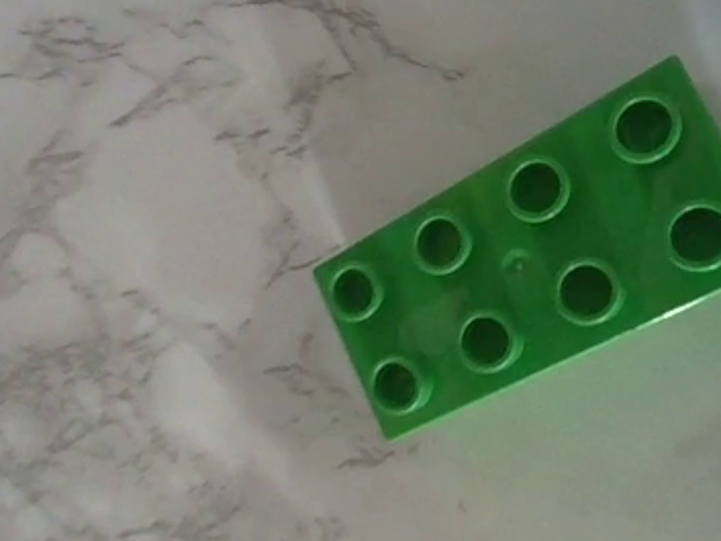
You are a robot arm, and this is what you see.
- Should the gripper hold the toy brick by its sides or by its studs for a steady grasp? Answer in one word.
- Sides
- How far back from pixel <705, 160> is pixel <630, 411> along the optical axis?
- 0.9 inches
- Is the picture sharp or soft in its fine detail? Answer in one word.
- Soft
- Please report the distance between the lens and pixel <513, 511>.
- 5.4 inches
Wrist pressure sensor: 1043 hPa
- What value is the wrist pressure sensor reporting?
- 1043 hPa
- Estimate depth: the green lego seen at <546, 272>.
- 4.5 inches
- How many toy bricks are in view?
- Just one
